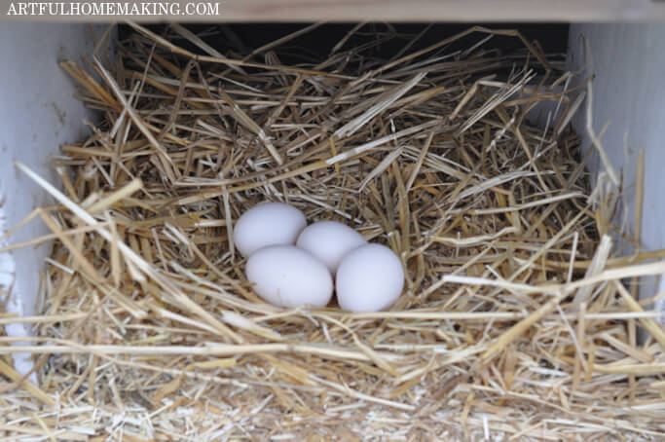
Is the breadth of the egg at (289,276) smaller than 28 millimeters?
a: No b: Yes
a: No
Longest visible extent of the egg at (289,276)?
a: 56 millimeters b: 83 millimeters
a: 56 millimeters
